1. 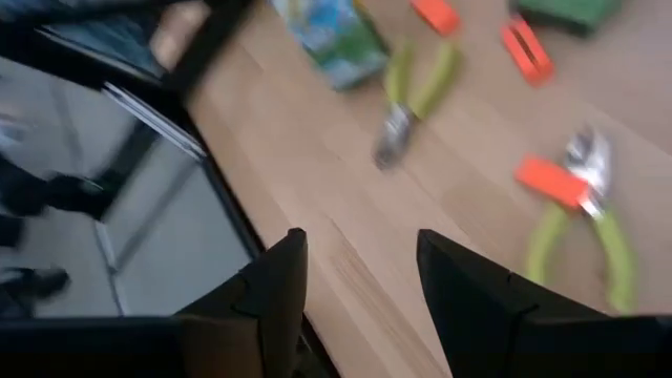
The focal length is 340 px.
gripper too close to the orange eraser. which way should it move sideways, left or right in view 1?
Left.
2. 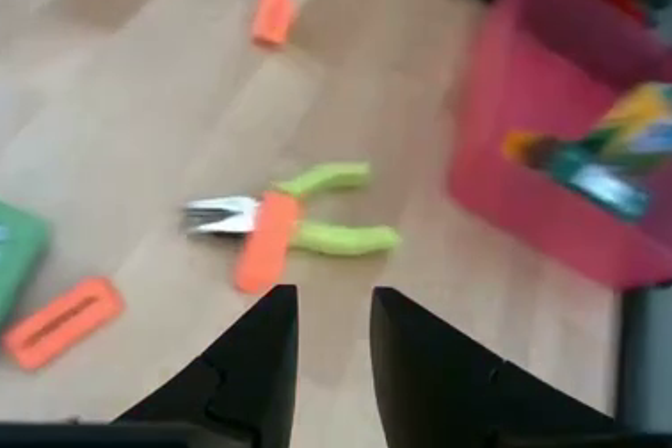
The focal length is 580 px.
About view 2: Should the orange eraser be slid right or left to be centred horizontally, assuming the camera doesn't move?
Right.
